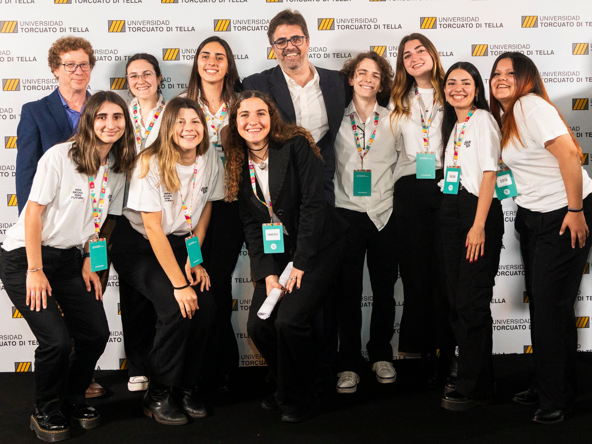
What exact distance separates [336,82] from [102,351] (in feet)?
6.90

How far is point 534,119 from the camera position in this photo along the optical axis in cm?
250

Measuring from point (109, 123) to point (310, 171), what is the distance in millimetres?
1059

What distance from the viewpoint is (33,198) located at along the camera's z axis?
2410mm

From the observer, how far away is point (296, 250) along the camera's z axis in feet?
8.93

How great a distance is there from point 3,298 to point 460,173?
10.5 ft

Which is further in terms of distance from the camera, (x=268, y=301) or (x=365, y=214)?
(x=365, y=214)

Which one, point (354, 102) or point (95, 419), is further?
point (354, 102)

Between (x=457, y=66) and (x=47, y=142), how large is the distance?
2.38 metres

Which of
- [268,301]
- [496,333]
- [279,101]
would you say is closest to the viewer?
[268,301]

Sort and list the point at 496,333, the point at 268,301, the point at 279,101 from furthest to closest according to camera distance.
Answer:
the point at 496,333 > the point at 279,101 > the point at 268,301

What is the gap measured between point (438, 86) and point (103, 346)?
7.89ft

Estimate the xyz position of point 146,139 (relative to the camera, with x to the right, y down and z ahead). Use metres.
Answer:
(-0.90, -0.50, 3.06)

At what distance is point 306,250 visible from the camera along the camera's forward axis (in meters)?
2.61

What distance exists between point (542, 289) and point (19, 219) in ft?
8.80

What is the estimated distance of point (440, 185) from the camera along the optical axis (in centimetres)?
291

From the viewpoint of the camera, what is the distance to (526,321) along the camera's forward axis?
3724 millimetres

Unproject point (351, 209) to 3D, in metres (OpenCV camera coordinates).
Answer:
(0.34, -0.08, 3.16)

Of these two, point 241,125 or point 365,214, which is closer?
point 241,125

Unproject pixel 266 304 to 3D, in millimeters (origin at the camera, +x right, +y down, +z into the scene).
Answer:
(-152, 419, 2563)

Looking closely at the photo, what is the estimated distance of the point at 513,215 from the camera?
12.3 feet

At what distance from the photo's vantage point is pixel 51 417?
99.2 inches

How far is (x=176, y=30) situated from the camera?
3.49 meters
